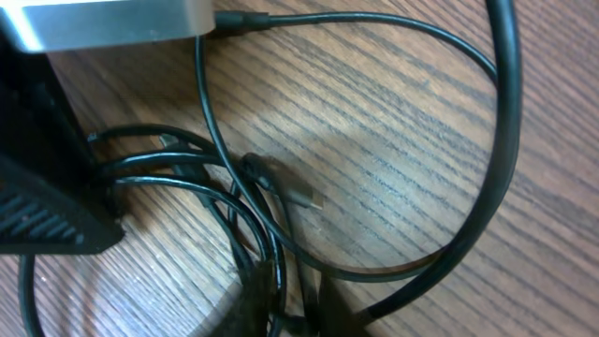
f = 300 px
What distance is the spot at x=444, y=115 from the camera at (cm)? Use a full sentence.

The range from the camera to the spot at x=444, y=115 is 14.7 cm.

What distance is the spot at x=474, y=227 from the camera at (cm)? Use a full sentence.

The range from the camera to the spot at x=474, y=227 is 14.0 cm.

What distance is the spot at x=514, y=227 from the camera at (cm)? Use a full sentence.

The range from the camera to the spot at x=514, y=227 is 14.0 cm.

